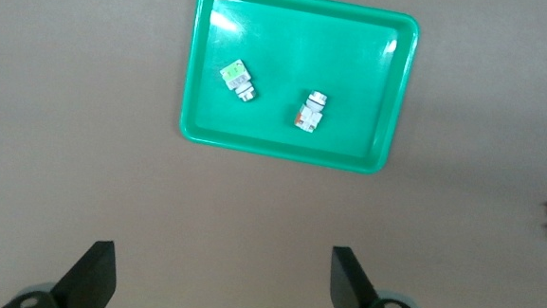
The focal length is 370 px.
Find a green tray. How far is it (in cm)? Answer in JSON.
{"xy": [299, 44], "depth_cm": 58.0}
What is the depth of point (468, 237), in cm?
63.7
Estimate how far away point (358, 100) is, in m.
0.595
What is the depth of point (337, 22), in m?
0.570
